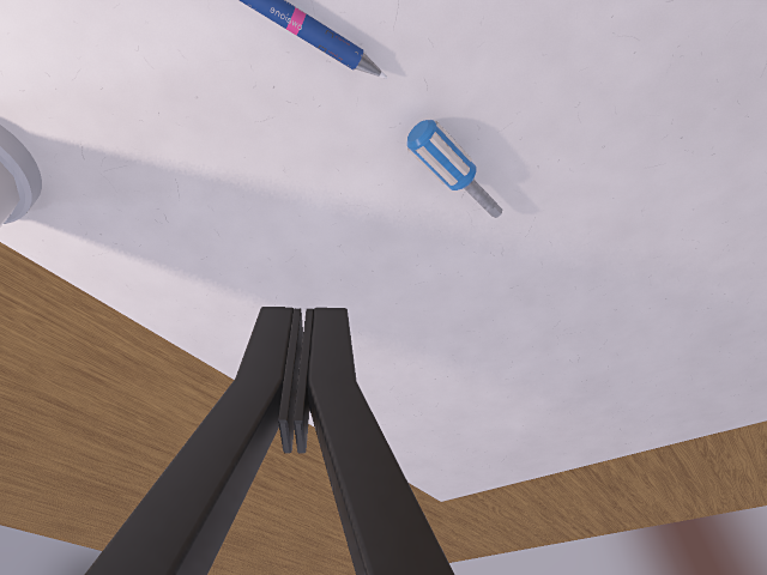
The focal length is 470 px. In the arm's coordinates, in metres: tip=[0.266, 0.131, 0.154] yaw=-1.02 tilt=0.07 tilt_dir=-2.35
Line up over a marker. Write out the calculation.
Marker: pixel (315, 34)
Where the gripper would land: (329, 6)
Offset right in the picture: about -0.008 m
Offset up in the picture: about -0.011 m
Picture right, in the arm's axes = (cos(yaw), sin(yaw)) = (cos(-1.02), sin(-1.02)) = (0.523, -0.852)
Picture up, in the arm's axes = (-sin(yaw), cos(yaw)) = (0.852, 0.523)
Move = offset right * picture right + offset up * picture up = -0.008 * (0.523, -0.852) + (-0.011) * (0.852, 0.523) = (-0.014, 0.001) m
Goal = tip + move = (0.266, 0.131) + (-0.014, 0.001) = (0.252, 0.132) m
Length of the move = sqrt((-0.014)^2 + 0.001^2) = 0.014 m
Lined up before moving (within 0.02 m)? 0.014 < 0.02, so yes
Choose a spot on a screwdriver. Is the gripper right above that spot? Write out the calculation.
Screwdriver: pixel (448, 162)
Where the gripper would land: (329, 6)
Offset right in the picture: about 0.079 m
Offset up in the picture: about -0.087 m
Picture right, in the arm's axes = (cos(yaw), sin(yaw)) = (cos(-1.02), sin(-1.02)) = (0.523, -0.852)
Picture up, in the arm's axes = (-sin(yaw), cos(yaw)) = (0.852, 0.523)
Move = offset right * picture right + offset up * picture up = 0.079 * (0.523, -0.852) + (-0.087) * (0.852, 0.523) = (-0.033, -0.113) m
Goal = tip + move = (0.266, 0.131) + (-0.033, -0.113) = (0.233, 0.018) m
Length of the move = sqrt((-0.033)^2 + (-0.113)^2) = 0.118 m
Lined up (within 0.02 m)? 0.118 >= 0.02, so no
